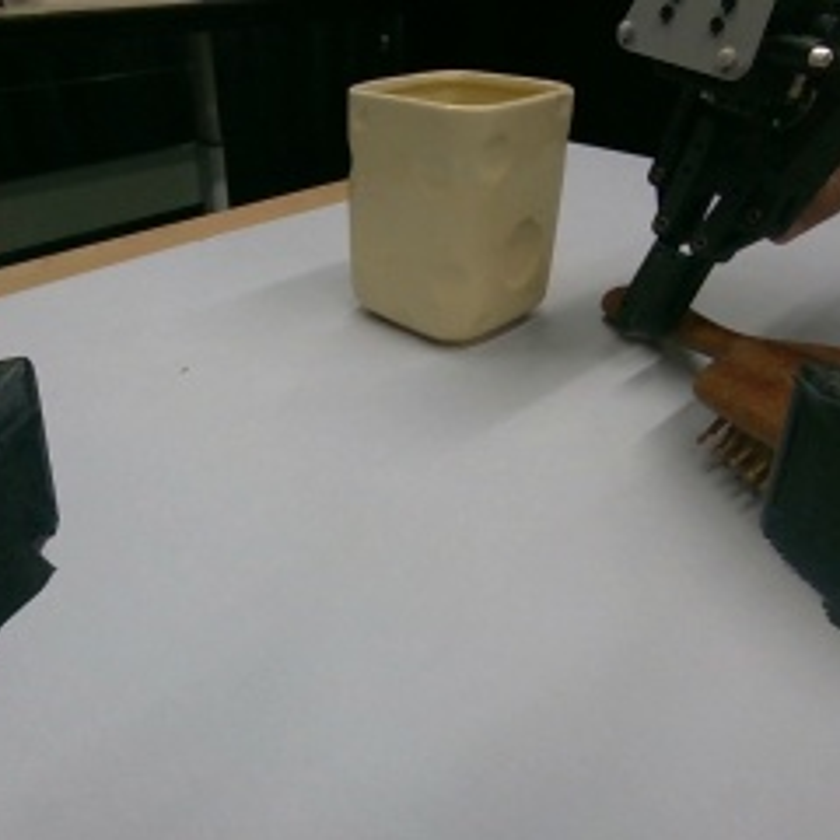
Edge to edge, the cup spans 96 mm.
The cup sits 306 mm from the camera.
